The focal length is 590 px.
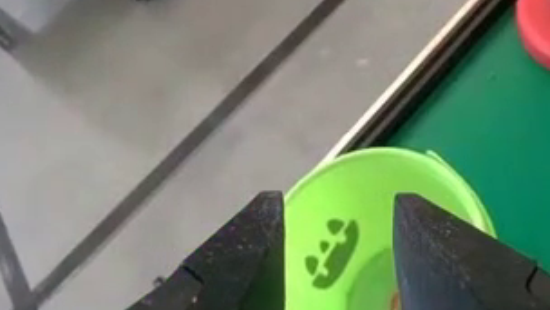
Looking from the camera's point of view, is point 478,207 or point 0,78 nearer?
point 478,207

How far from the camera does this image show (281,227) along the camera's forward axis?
97 millimetres

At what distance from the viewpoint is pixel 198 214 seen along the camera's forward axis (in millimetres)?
1726

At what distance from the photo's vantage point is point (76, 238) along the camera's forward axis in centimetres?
191.8

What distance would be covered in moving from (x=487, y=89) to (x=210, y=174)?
4.375ft

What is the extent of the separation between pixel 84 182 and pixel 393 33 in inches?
45.52

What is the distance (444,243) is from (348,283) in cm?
39.6

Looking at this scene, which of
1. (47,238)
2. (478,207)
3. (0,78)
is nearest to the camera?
(478,207)

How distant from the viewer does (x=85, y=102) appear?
2289mm

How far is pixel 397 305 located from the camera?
0.444 meters

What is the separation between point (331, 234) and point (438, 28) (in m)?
1.338

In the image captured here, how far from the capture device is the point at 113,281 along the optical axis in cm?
175.0

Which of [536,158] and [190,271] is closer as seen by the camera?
[190,271]

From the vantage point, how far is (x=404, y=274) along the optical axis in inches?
3.87

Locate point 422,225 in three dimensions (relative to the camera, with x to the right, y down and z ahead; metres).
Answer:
(0.023, 0.011, 0.090)

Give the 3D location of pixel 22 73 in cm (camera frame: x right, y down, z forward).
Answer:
(-113.4, -36.9, 263.4)

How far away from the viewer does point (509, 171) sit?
466mm

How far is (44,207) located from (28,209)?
82mm

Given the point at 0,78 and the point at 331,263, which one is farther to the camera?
the point at 0,78

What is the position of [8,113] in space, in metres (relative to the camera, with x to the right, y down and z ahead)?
(-1.141, -0.181, 2.520)

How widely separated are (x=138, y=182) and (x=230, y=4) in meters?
0.752

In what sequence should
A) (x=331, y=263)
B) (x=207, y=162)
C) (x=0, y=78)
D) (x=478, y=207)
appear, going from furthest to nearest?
1. (x=0, y=78)
2. (x=207, y=162)
3. (x=331, y=263)
4. (x=478, y=207)

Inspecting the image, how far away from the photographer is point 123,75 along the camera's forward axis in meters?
2.264
